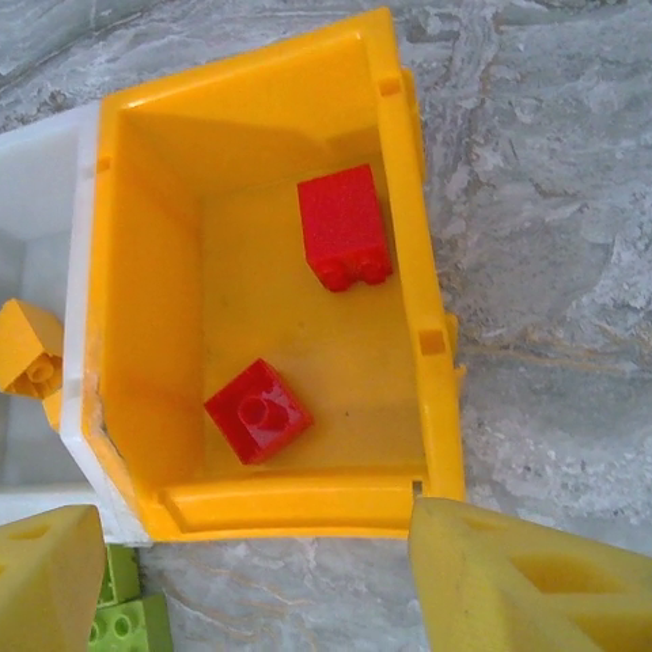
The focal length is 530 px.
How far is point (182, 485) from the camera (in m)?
0.200
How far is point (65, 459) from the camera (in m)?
0.273
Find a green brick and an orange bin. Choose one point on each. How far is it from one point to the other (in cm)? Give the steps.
Green brick: pixel (135, 625), depth ≈ 21.8 cm
Orange bin: pixel (204, 288), depth ≈ 26.7 cm
Offset in the image plane ≈ 14.5 cm
Depth offset = 26.7 - 21.8 = 4.9 cm
Total distance = √(offset in the image plane² + depth offset²) = √(14.5² + 4.9²) = 15.3 cm
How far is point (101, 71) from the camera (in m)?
0.345
